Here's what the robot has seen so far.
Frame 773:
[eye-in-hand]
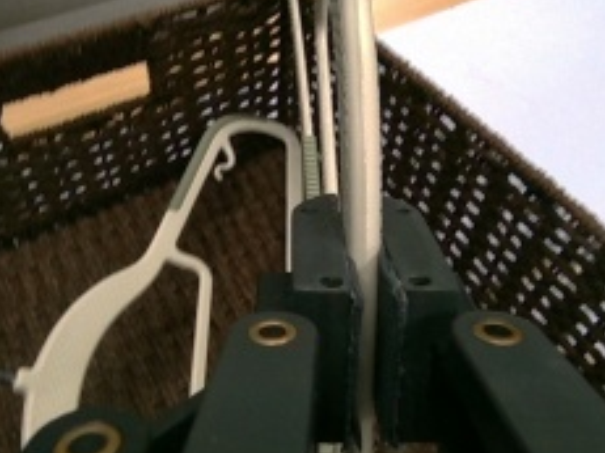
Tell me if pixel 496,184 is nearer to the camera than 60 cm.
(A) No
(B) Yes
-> (B) Yes
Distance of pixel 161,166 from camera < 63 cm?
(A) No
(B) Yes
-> (B) Yes
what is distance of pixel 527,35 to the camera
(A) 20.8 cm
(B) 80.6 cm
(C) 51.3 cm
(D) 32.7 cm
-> (C) 51.3 cm
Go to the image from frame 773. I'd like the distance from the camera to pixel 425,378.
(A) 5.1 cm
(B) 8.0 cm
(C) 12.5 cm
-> (B) 8.0 cm
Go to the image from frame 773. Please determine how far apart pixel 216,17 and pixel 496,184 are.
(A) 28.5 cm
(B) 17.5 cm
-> (B) 17.5 cm
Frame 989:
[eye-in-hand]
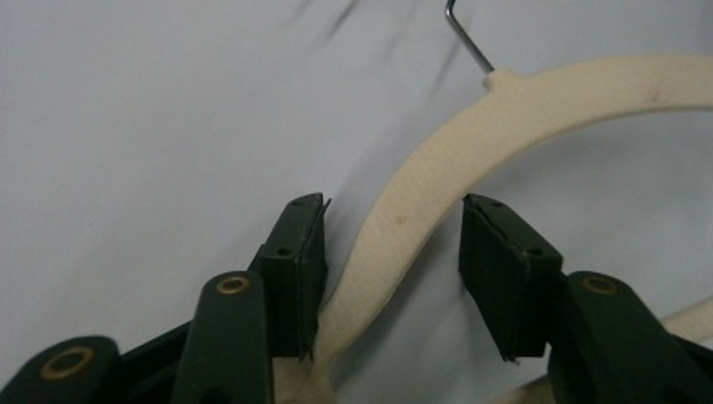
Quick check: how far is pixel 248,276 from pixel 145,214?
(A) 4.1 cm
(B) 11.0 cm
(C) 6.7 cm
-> (C) 6.7 cm
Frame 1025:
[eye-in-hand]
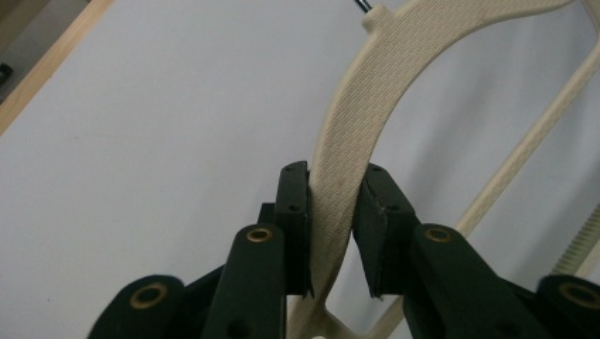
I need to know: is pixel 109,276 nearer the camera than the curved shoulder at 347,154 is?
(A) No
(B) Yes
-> (A) No
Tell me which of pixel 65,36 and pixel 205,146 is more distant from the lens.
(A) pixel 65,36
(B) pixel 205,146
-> (A) pixel 65,36
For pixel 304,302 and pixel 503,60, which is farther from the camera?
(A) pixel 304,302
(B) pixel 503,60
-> (B) pixel 503,60
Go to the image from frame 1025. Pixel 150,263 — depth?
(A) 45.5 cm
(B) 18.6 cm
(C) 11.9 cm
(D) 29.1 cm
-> (B) 18.6 cm
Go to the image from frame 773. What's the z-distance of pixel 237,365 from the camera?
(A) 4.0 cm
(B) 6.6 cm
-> (B) 6.6 cm
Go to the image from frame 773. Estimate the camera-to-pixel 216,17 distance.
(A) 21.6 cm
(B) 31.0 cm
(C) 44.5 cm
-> (B) 31.0 cm
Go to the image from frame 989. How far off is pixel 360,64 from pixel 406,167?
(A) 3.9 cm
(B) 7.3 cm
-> (B) 7.3 cm
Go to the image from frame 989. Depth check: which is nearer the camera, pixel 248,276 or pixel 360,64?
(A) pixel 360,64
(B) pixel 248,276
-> (B) pixel 248,276
